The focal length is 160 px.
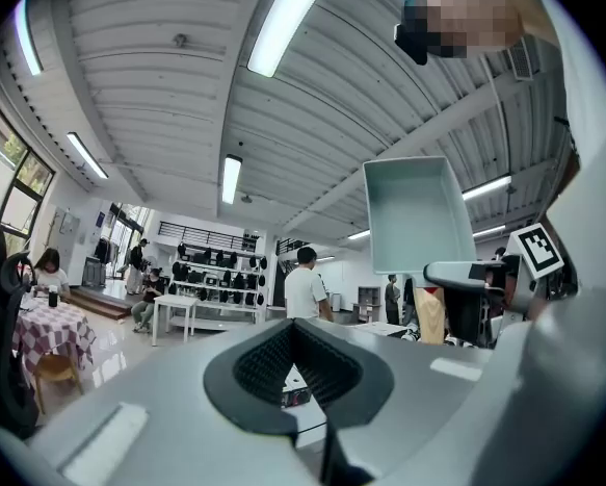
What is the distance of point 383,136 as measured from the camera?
153.9cm

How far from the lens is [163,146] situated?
4.971ft

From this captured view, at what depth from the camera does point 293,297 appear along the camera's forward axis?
147.5 cm

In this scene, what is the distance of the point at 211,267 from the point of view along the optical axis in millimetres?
2940

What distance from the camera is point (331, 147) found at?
1.788m

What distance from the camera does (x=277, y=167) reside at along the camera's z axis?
2168 millimetres

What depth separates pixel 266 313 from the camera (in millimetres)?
3727

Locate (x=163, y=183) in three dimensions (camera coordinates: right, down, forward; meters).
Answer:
(-2.743, -1.188, 2.341)

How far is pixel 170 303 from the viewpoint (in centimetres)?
179.5

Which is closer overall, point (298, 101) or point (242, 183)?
point (298, 101)

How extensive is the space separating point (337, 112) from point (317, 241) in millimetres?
3839

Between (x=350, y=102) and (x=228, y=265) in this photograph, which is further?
(x=228, y=265)

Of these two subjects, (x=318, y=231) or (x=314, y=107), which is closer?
(x=314, y=107)

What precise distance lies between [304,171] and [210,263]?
2.637 m

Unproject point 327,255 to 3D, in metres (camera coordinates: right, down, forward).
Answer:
(0.989, 0.495, 6.154)

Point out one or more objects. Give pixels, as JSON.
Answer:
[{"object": "pan", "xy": [411, 213]}]

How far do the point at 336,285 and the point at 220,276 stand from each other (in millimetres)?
4243

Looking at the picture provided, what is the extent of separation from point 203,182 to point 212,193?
16.47 inches
